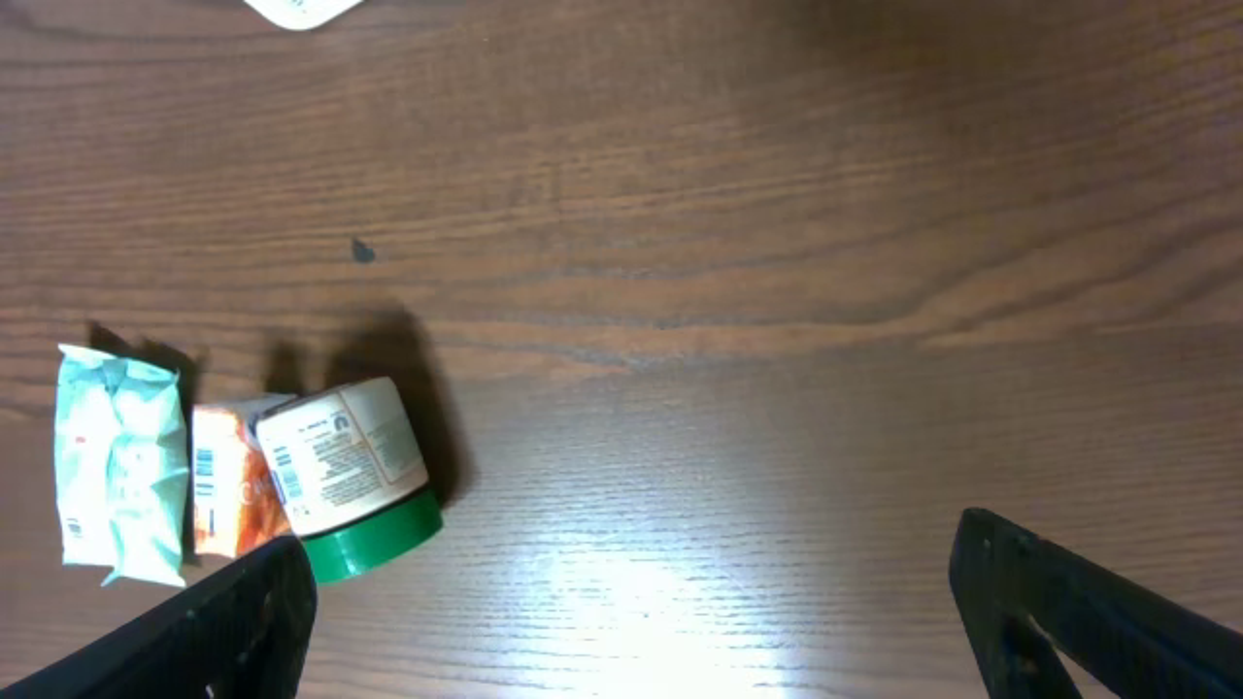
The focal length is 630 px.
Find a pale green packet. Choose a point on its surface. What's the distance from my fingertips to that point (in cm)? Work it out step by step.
Where the fingertips would meet: pixel (614, 578), depth ≈ 9.5 cm
Pale green packet: pixel (123, 474), depth ≈ 34.5 cm
Forward = object depth − fingertip depth = 34.5 − 9.5 = 25.0 cm
Right of the fingertips ≈ -27.2 cm
Down from the fingertips ≈ 3.6 cm
Total distance = √(forward² + right² + down²) = √(25.0² + (-27.2)² + 3.6²) = 37.1 cm
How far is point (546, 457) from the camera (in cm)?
33.2
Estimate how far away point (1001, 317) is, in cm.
29.2
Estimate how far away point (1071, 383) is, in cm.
28.9
